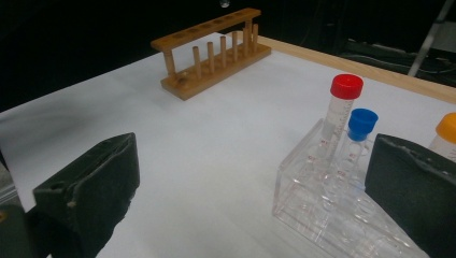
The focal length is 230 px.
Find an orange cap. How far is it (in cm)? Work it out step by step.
Position in the image: (445, 129)
Edges: (445, 115), (445, 139)
Apparent size = 139 − 115 = 24 px
True size ≈ 1.5 cm
Distance = focal length × true size / apparent size = 230 × 1.5 / 24 = 14.4 cm
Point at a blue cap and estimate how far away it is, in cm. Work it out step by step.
Position in the image: (362, 118)
Edges: (353, 139), (367, 110)
Apparent size = √((367 − 353)² + (139 − 110)²) = 32 px
True size ≈ 2.2 cm
Distance = focal length × true size / apparent size = 230 × 2.2 / 32 = 15.8 cm
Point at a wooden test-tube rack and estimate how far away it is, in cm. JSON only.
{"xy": [185, 83], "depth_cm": 40.5}
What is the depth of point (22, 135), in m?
0.34
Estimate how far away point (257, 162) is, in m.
0.28
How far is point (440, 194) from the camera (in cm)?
6.2
